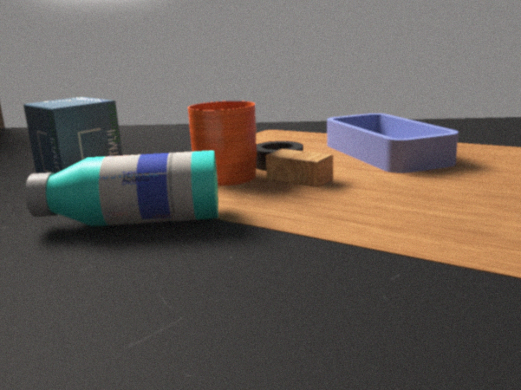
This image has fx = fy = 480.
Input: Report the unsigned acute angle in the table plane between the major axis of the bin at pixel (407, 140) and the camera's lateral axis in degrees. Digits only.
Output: 71
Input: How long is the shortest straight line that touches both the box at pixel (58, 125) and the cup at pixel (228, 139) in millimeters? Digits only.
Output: 63
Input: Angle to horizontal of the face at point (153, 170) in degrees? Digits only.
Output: 43
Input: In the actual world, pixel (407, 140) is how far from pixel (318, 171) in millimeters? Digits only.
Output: 89
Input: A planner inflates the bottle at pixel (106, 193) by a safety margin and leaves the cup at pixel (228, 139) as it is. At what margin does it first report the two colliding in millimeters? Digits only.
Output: 49
